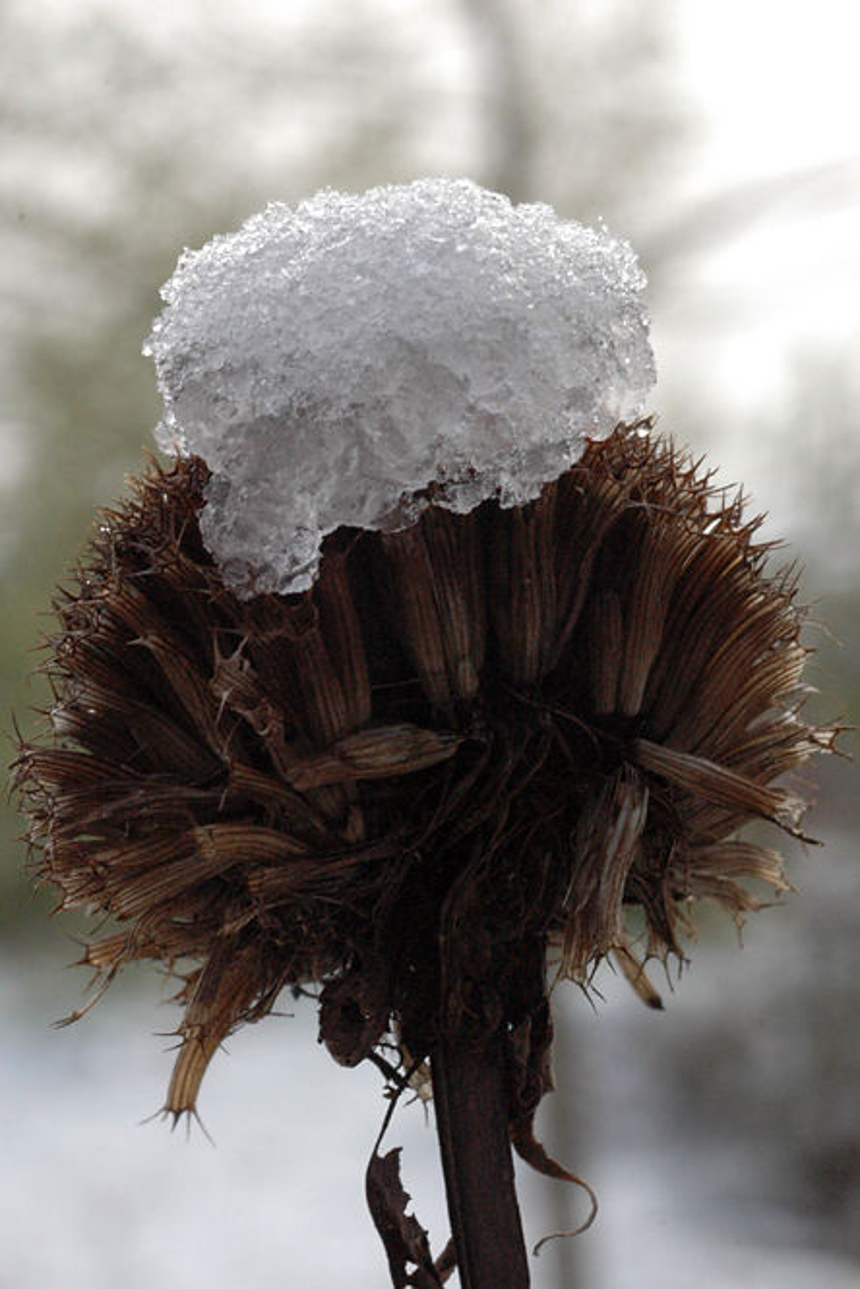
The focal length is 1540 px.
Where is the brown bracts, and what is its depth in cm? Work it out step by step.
Pixel: (423, 755)
Edges: (33, 837), (800, 680)
Size in pixels = sqrt((800 - 33)^2 + (837 - 680)^2) = 783 px
Physical size ≈ 4.1 cm
Distance = focal length * physical size / size in pixels = 1540 * 4.1 / 783 = 8.1 cm
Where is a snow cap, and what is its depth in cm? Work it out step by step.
Pixel: (390, 362)
Edges: (157, 436), (642, 285)
Size in pixels = sqrt((642 - 157)^2 + (436 - 285)^2) = 508 px
Physical size ≈ 2.5 cm
Distance = focal length * physical size / size in pixels = 1540 * 2.5 / 508 = 7.6 cm
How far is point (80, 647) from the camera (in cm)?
8.3
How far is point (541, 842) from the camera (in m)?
0.082
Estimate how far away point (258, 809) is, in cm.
8.1
